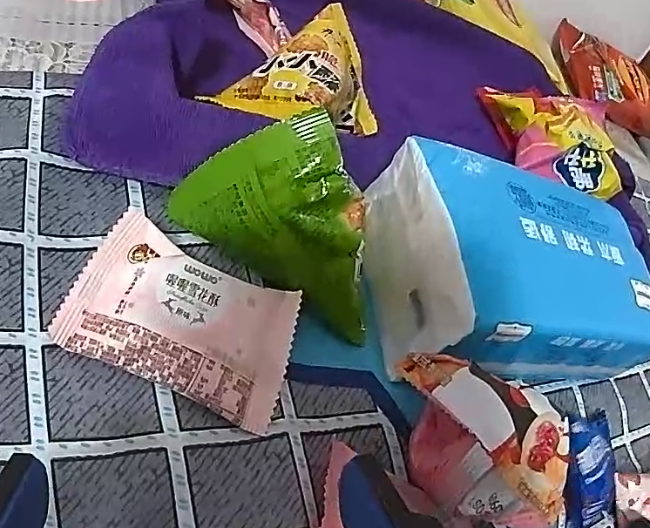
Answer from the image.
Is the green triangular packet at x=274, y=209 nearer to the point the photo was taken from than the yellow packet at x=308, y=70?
yes

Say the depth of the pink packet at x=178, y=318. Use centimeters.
The pink packet at x=178, y=318 sits about 17 cm away.

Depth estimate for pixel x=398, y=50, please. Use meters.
Pixel x=398, y=50 sits about 0.37 m away.

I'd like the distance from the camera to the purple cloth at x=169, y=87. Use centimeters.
Estimated at 19 cm.

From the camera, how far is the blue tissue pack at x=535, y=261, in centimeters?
Estimated at 20 cm.

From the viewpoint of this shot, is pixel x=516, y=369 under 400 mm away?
yes

